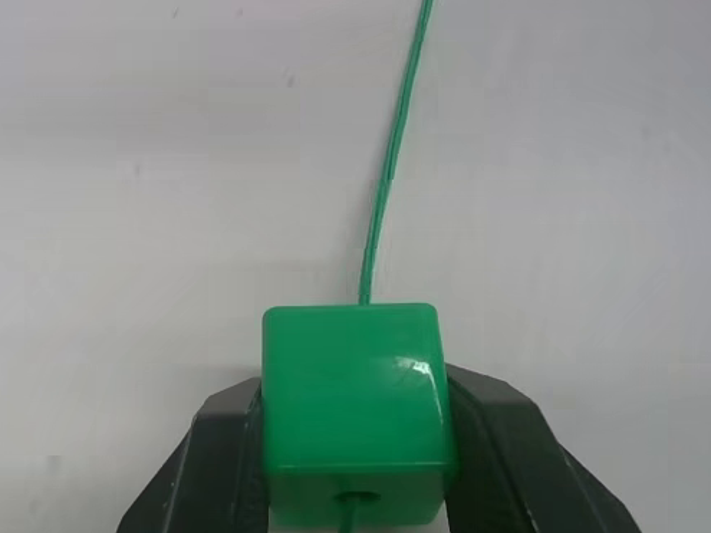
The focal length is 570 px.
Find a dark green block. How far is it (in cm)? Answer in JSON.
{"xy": [351, 417], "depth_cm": 8.0}
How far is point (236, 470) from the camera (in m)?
0.067
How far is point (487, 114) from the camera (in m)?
0.134
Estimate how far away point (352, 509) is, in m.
0.090
